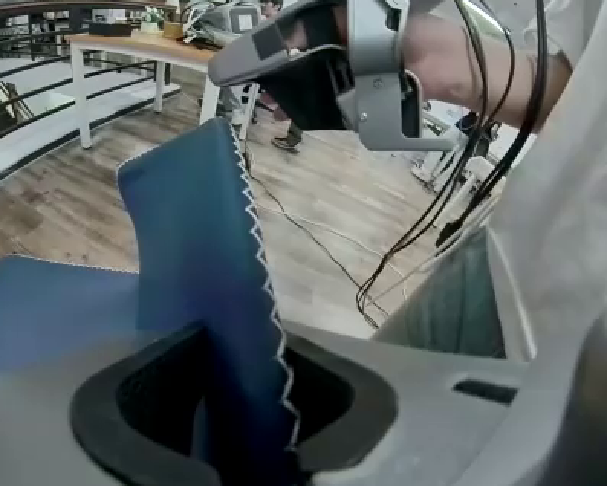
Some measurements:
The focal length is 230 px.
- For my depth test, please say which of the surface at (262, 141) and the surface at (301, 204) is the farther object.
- the surface at (262, 141)
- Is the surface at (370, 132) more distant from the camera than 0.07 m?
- yes
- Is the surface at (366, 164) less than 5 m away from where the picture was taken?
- yes
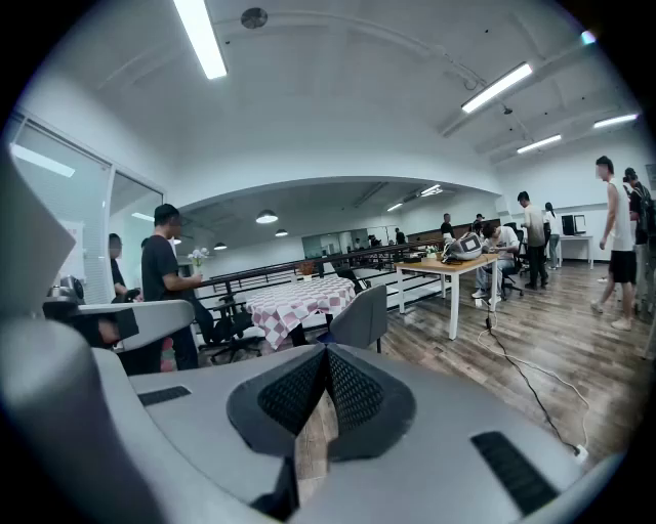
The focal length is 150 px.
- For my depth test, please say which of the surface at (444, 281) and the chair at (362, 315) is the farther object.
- the surface at (444, 281)
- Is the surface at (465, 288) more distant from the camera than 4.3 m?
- no
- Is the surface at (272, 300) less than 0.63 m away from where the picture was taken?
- no
